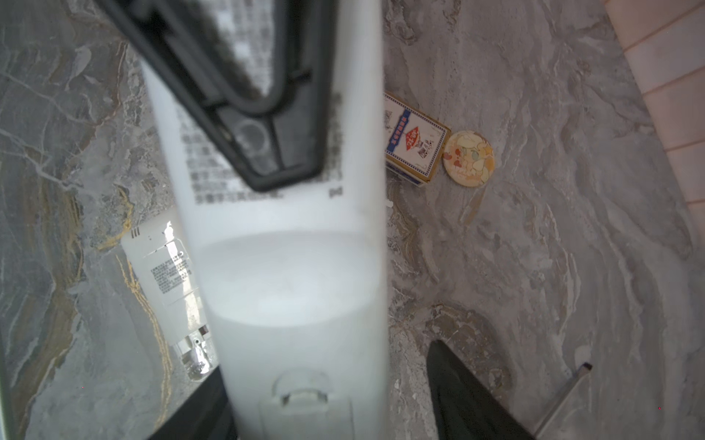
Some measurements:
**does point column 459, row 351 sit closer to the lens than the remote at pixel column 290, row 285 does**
nope

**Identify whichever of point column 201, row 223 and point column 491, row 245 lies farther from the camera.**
Point column 491, row 245 is the more distant one.

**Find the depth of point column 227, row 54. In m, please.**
I'd estimate 0.039 m.

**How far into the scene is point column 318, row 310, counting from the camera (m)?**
Approximately 0.058 m.

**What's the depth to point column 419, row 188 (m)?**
Point column 419, row 188 sits about 0.255 m away.

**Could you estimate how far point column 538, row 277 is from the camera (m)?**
About 0.260 m from the camera.

